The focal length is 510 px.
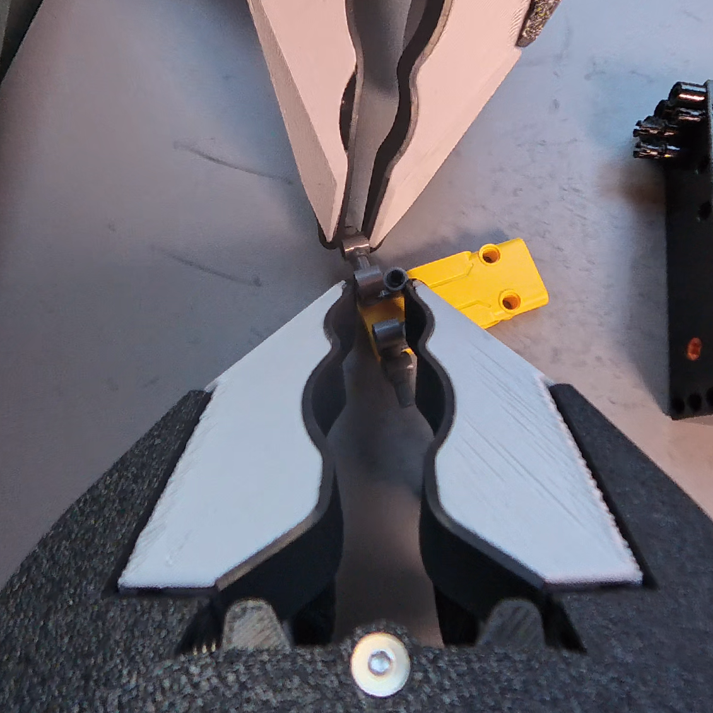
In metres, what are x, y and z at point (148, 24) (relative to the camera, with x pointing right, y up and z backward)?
(-0.073, 0.120, -0.183)

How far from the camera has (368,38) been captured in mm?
181

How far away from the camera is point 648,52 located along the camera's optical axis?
0.178m

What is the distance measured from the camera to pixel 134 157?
172mm

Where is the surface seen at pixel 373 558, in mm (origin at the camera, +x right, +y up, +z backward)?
(6, -56, -146)

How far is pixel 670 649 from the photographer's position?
5.6cm

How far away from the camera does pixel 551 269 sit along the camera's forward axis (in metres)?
0.162

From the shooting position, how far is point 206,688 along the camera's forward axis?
5.2 cm

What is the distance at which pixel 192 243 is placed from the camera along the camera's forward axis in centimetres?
16.6

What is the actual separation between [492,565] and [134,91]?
0.618 ft

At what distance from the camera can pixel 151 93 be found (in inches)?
6.98

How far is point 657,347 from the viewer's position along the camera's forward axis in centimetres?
15.6

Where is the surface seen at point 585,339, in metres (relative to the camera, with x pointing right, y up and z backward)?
(0.074, 0.006, -0.157)
